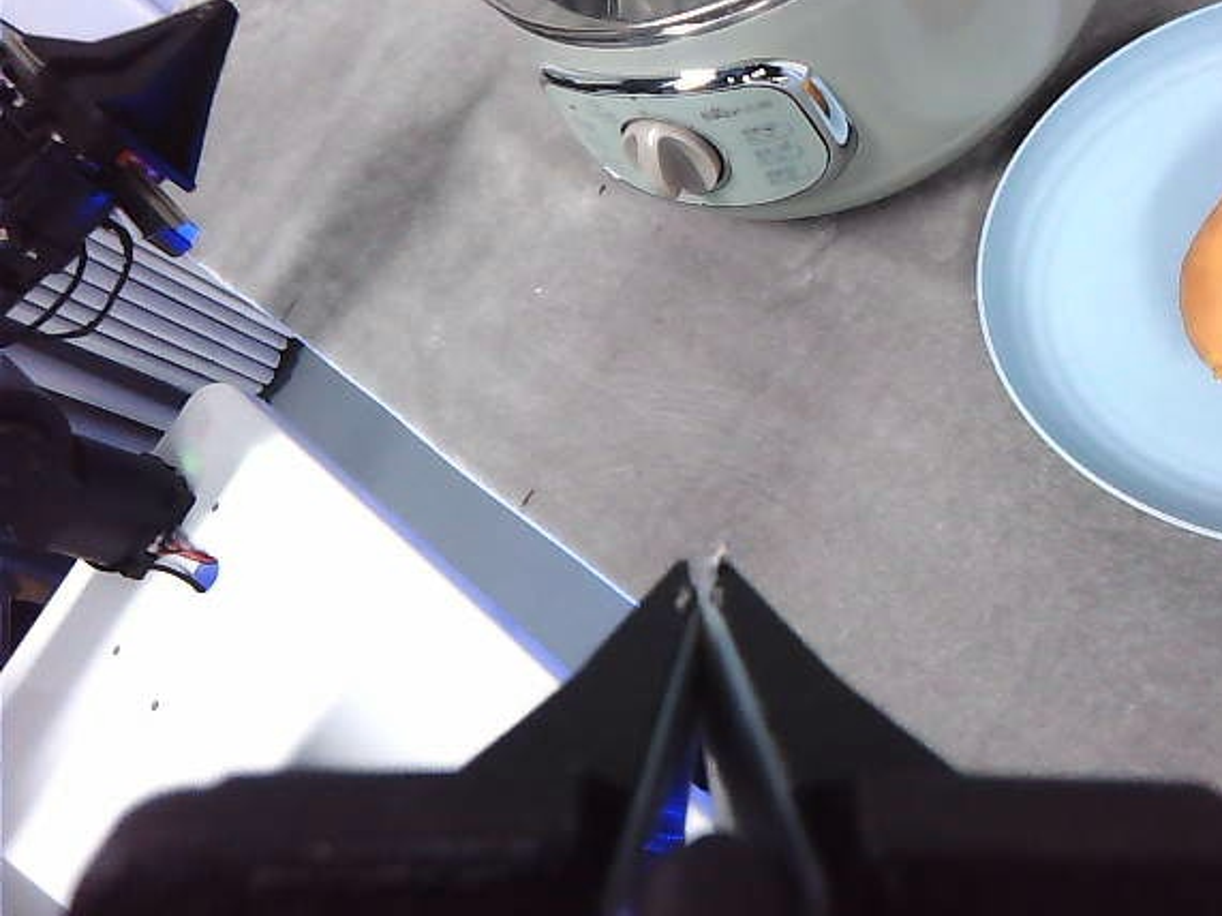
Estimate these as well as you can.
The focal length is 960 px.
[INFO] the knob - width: 1.5 in
